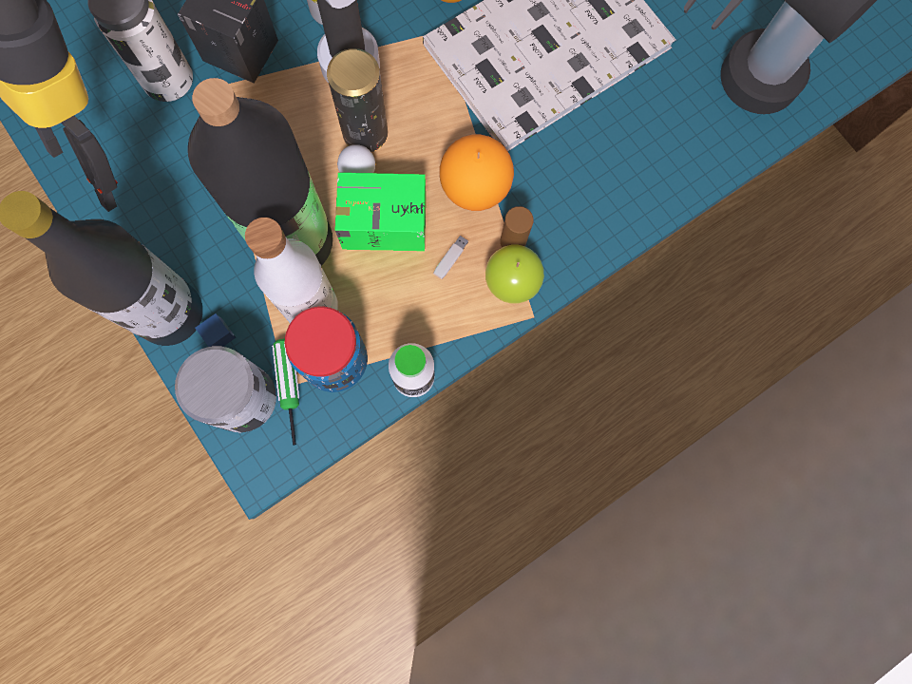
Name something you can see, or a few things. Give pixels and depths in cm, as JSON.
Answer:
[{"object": "plug", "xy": [450, 257], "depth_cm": 84.0}, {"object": "box", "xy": [231, 34], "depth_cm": 79.9}]

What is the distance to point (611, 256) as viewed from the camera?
85.3cm

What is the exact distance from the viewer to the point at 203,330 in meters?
0.798

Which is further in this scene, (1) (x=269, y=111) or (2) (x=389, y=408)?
(2) (x=389, y=408)

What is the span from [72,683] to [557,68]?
1.306 meters

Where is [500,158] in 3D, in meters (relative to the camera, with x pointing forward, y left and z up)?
(0.798, -0.047, 0.197)

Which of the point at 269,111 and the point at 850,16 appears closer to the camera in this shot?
the point at 269,111

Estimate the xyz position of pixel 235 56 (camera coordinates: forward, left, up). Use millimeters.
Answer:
(838, 248, 321)

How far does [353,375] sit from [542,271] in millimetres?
230

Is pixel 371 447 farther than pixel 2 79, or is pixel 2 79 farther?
pixel 371 447

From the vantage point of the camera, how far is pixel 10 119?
87.0 centimetres

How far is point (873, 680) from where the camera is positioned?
1.218ft

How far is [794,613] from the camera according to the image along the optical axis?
1.626 feet

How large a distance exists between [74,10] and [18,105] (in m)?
0.418

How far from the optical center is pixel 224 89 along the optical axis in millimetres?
544

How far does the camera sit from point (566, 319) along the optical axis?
4.865 feet

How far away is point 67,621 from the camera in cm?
134.7

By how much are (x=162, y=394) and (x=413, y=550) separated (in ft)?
1.855
